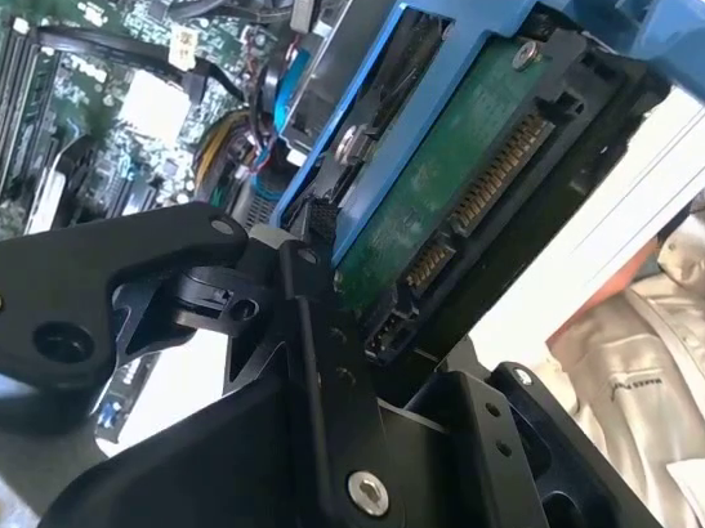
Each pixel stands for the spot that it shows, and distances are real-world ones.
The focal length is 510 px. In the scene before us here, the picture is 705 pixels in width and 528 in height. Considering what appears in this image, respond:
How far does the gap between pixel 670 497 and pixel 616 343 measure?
0.619ft

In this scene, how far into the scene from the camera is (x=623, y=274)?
0.691m

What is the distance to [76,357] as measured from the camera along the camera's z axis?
64 millimetres

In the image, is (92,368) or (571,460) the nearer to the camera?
(92,368)

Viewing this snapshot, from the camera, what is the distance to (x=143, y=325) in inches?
3.81

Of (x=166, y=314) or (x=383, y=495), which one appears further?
(x=166, y=314)

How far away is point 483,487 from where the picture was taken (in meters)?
0.076

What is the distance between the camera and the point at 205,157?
0.342 metres

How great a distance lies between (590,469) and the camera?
96 mm

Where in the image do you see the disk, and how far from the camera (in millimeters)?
[465, 179], 101 millimeters

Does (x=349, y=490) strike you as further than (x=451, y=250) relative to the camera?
No

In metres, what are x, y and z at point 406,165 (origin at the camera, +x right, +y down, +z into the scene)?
(0.013, -0.024, 0.124)

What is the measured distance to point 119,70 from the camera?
1.226 ft

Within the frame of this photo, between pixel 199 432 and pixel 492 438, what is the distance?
49 millimetres

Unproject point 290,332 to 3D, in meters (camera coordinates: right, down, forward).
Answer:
(-0.011, 0.012, 0.089)

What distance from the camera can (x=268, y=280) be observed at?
0.356 ft

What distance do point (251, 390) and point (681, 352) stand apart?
0.673 metres

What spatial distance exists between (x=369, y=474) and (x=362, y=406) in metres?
0.012
